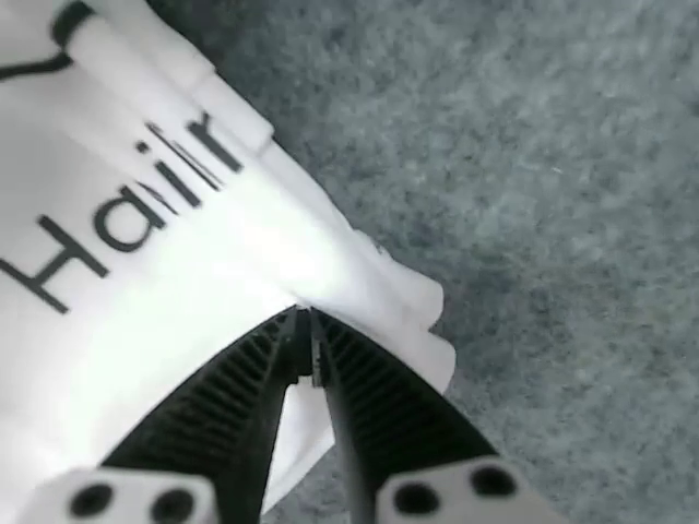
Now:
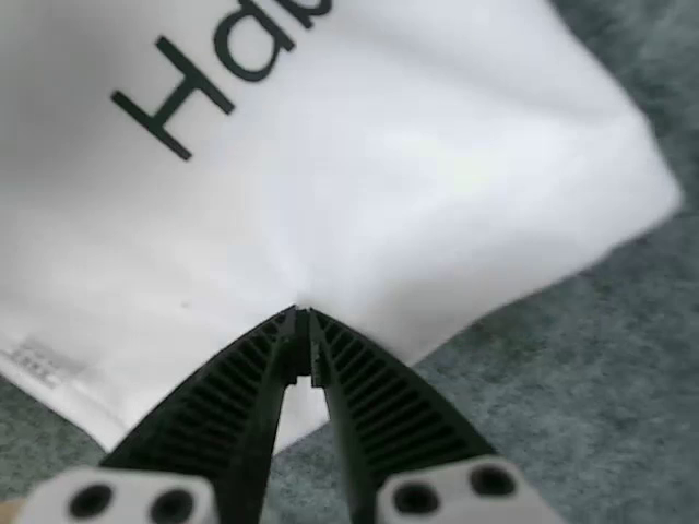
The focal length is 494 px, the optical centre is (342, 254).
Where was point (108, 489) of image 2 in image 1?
on the gripper
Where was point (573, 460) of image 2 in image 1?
out of view
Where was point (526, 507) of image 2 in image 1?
on the gripper
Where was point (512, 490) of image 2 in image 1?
on the gripper
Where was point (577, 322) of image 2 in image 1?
hidden
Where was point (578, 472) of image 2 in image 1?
out of view
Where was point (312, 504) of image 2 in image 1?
out of view
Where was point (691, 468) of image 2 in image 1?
out of view
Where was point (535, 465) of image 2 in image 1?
out of view
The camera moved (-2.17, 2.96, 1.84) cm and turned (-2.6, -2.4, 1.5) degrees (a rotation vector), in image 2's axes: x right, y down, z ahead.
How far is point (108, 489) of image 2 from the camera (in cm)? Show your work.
Same point in image 1: it moves with the camera, so can't triangulate
Estimated depth ≈ 7.4 cm
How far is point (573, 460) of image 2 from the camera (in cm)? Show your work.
Same point in image 1: out of view, so can't triangulate
Estimated depth ≈ 15.9 cm
